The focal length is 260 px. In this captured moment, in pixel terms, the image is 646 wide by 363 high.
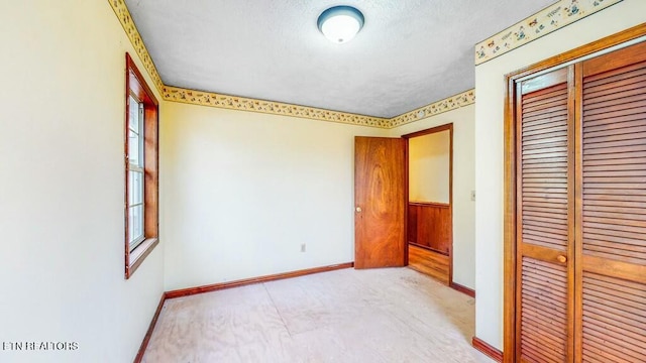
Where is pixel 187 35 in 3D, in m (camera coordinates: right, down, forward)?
(-0.96, -1.03, 1.84)

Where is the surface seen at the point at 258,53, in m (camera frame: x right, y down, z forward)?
(-0.51, -1.02, 2.09)

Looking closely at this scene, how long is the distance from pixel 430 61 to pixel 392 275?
2629 millimetres

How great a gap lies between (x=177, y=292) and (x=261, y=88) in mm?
2411

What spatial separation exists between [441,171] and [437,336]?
10.7 feet

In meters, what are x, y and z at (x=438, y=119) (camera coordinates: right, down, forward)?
(1.47, -0.79, 3.31)

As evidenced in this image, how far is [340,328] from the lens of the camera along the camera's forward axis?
7.40 feet

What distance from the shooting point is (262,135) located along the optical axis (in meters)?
3.26

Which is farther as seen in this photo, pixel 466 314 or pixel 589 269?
pixel 466 314

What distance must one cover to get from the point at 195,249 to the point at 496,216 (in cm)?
292

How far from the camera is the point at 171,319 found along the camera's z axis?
94.0 inches

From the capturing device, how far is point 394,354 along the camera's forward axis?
192 centimetres

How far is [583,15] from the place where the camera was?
1425 millimetres

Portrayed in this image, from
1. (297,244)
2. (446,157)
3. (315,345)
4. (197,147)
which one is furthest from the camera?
(446,157)

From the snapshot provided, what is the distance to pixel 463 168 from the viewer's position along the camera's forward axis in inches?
120

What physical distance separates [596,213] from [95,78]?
8.44 feet

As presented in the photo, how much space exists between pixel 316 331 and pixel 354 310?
51 cm

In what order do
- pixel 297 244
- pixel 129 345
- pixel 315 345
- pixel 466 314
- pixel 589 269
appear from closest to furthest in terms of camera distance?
pixel 589 269 < pixel 129 345 < pixel 315 345 < pixel 466 314 < pixel 297 244

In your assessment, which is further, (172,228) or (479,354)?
(172,228)

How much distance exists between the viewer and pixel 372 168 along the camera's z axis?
3768mm

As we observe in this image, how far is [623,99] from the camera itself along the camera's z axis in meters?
1.28

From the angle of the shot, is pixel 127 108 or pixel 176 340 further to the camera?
pixel 176 340

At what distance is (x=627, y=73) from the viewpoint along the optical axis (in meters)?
1.27
